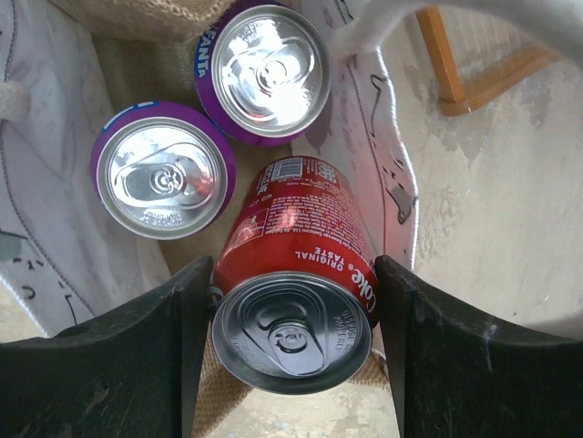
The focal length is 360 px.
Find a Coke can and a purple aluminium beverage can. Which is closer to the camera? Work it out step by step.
Coke can: pixel (292, 291), depth ≈ 11.5 cm
Purple aluminium beverage can: pixel (162, 163), depth ≈ 15.4 cm
Compare the depths: 11.5 < 15.4
Answer: Coke can
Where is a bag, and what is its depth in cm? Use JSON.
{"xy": [71, 265], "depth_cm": 15.0}
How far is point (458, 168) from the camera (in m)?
0.342
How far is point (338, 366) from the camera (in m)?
0.130
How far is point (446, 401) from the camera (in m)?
0.075
